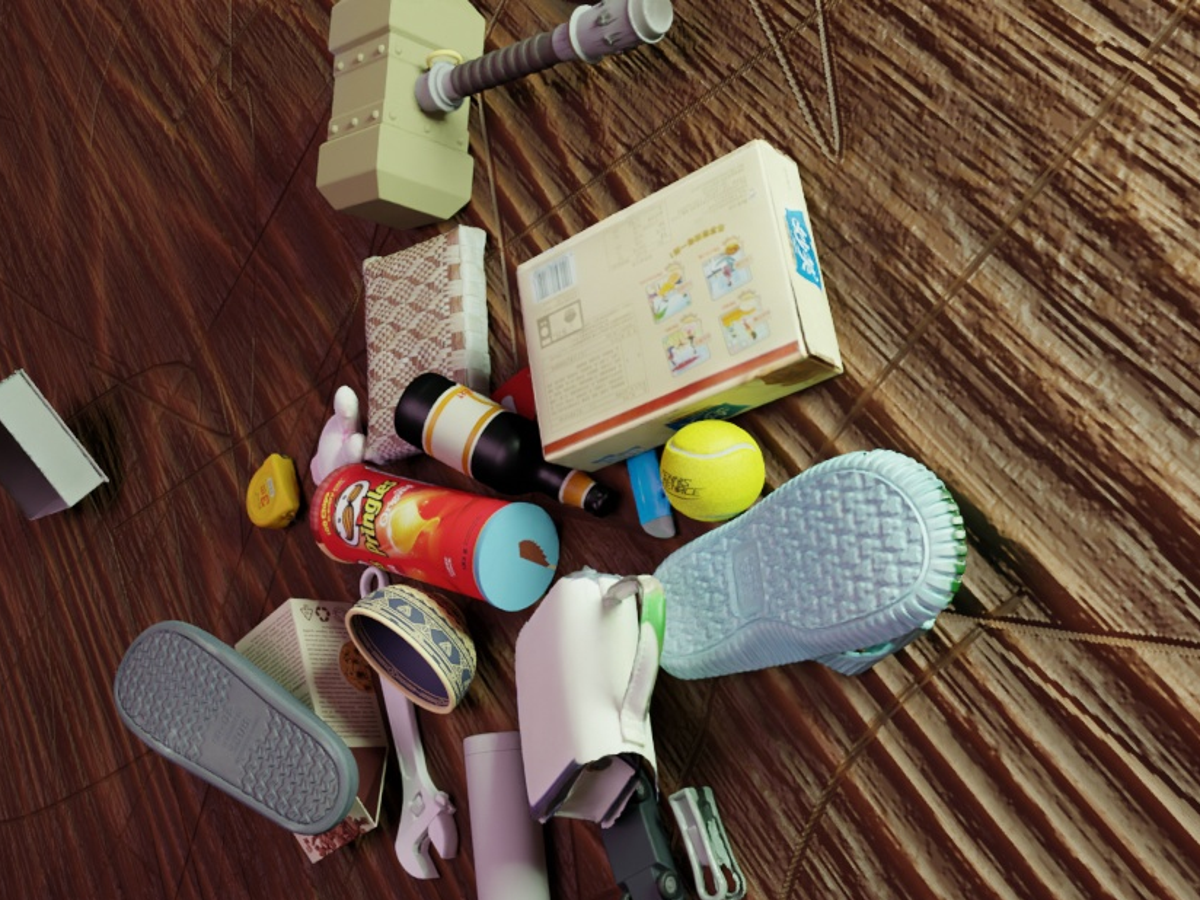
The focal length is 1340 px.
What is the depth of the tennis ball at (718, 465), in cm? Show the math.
Opposite edges: (660, 471), (765, 471)
Real size parallel to the image plane ≈ 6.8 cm
Apparent size = 765 − 660 = 105 px
Distance from the camera = focal length × real size / apparent size = 1340 × 6.8 / 105 = 86.8 cm
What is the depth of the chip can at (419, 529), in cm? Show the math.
Opposite edges: (310, 500), (557, 568)
Real size parallel to the image plane ≈ 20.4 cm
Apparent size = √((557 − 310)² + (568 − 500)²) = 256 px
Distance from the camera = focal length × real size / apparent size = 1340 × 20.4 / 256 = 106.8 cm
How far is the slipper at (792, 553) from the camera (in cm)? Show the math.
Opposite edges: (662, 669), (948, 489)
Real size parallel to the image plane ≈ 20.4 cm
Apparent size = √((948 − 662)² + (669 − 489)²) = 338 px
Distance from the camera = focal length × real size / apparent size = 1340 × 20.4 / 338 = 80.9 cm
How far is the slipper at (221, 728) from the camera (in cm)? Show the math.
Opposite edges: (122, 657), (354, 804)
Real size parallel to the image plane ≈ 23.2 cm
Apparent size = √((354 − 122)² + (804 − 657)²) = 275 px
Distance from the camera = focal length × real size / apparent size = 1340 × 23.2 / 275 = 113.0 cm
